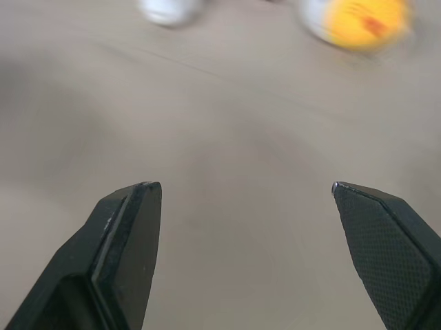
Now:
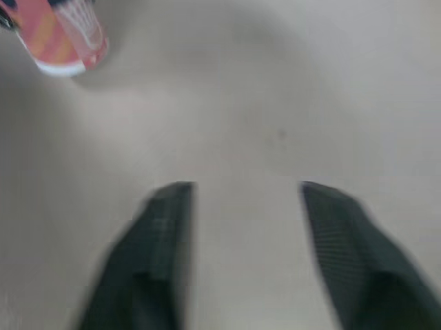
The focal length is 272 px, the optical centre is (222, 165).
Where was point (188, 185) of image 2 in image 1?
on the gripper
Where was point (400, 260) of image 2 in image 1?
on the gripper
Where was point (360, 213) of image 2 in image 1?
on the gripper
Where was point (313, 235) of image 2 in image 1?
on the gripper
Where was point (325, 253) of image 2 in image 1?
on the gripper
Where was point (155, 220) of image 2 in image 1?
on the gripper
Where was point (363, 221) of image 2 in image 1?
on the gripper
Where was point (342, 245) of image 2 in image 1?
on the gripper
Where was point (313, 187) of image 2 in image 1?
on the gripper
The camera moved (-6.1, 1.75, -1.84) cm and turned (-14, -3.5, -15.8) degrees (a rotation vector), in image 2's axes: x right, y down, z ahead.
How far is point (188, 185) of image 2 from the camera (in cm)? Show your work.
In image 1: it moves with the camera, so can't triangulate
Depth: about 8.3 cm
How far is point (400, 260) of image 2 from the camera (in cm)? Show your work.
In image 1: it moves with the camera, so can't triangulate
Depth: about 6.1 cm
